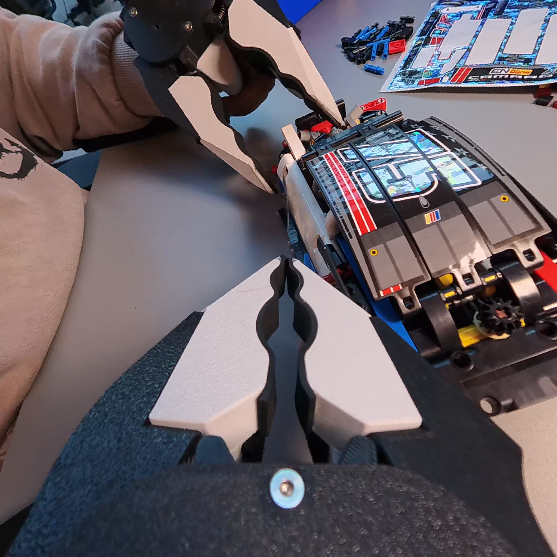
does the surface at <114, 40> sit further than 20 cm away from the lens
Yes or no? Yes.
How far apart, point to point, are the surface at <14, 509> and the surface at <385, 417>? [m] 0.240 m.
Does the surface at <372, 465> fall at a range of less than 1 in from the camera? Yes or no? No.
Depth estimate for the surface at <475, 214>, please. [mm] 110 mm.
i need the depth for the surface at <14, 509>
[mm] 176 mm.
